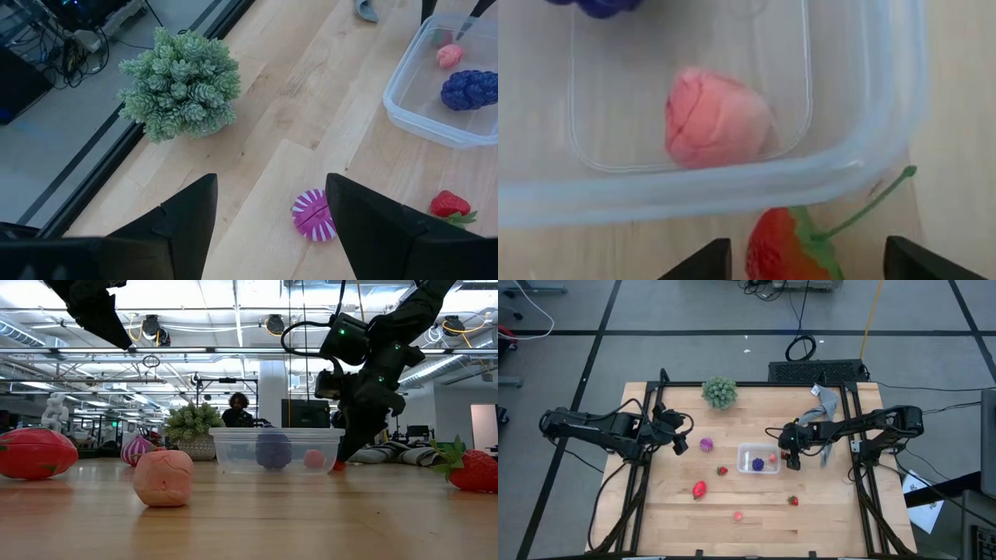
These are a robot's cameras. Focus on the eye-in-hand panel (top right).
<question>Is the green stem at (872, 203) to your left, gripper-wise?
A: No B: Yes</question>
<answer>A</answer>
